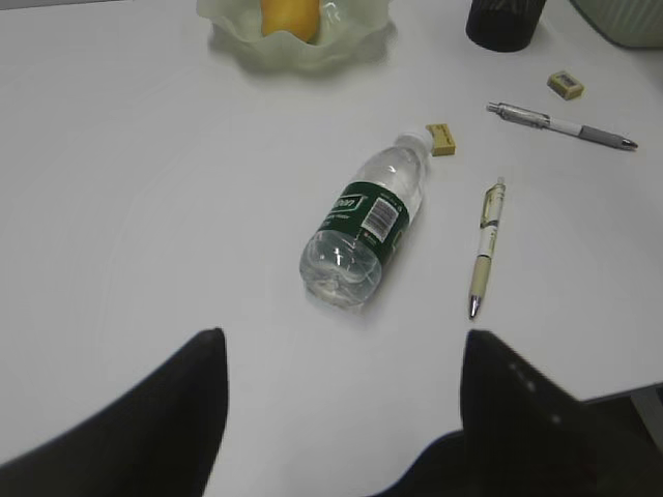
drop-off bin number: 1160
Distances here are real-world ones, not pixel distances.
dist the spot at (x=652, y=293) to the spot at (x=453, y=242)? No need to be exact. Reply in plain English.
Going straight from the spot at (x=652, y=293) to the spot at (x=453, y=242) covers 15 cm.
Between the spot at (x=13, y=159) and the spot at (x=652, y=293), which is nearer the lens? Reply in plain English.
When the spot at (x=652, y=293) and the spot at (x=13, y=159) are compared by distance to the camera, the closer is the spot at (x=652, y=293).
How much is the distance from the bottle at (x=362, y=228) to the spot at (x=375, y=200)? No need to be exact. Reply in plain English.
The direct distance between the bottle at (x=362, y=228) and the spot at (x=375, y=200) works out to 3 cm.
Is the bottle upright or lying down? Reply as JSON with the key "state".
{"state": "lying down"}
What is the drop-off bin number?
Bin number 1160
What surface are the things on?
They are on a smooth white tabletop.
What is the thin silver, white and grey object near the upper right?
It is a pen.
